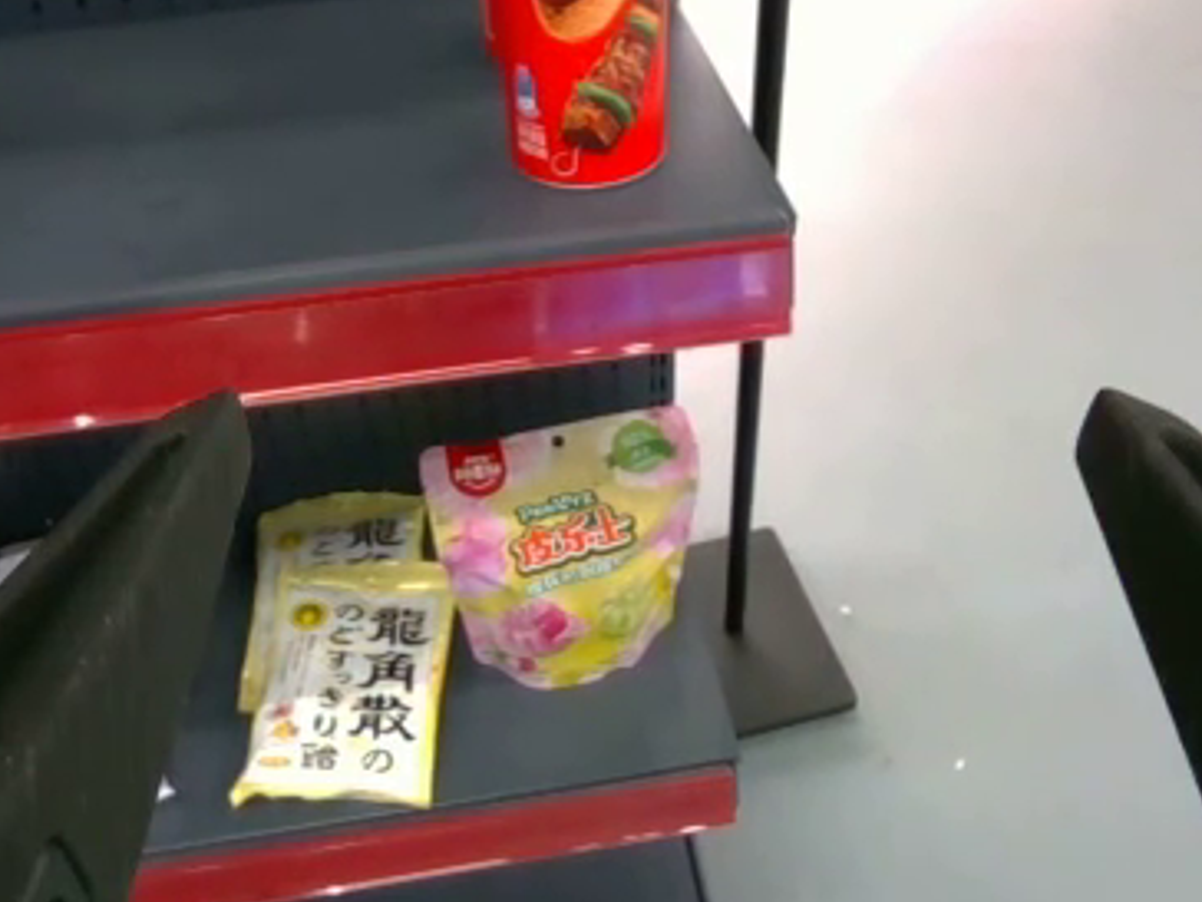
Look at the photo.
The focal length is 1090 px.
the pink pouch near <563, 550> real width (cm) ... 16.4
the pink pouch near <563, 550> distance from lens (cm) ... 71.6
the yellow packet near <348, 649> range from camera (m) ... 0.802
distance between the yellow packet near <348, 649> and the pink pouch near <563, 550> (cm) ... 19.8
